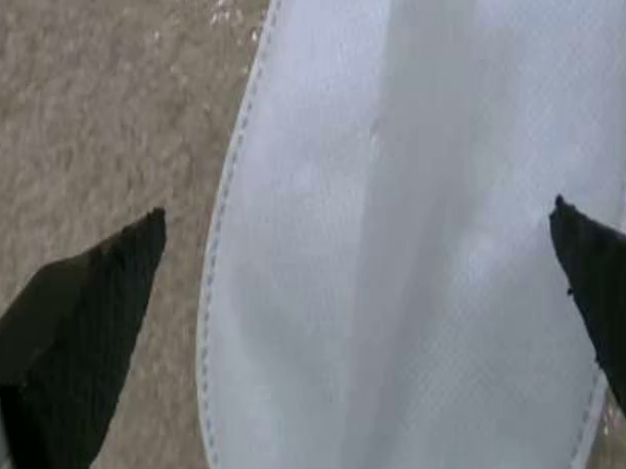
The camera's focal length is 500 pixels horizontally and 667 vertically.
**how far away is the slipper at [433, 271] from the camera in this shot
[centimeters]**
12.9 centimeters

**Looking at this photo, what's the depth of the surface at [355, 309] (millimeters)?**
131 millimeters

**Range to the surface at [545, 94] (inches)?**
5.0 inches

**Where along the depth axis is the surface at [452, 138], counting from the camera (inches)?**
5.1 inches

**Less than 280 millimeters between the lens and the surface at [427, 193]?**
Yes

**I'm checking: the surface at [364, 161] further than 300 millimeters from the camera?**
No

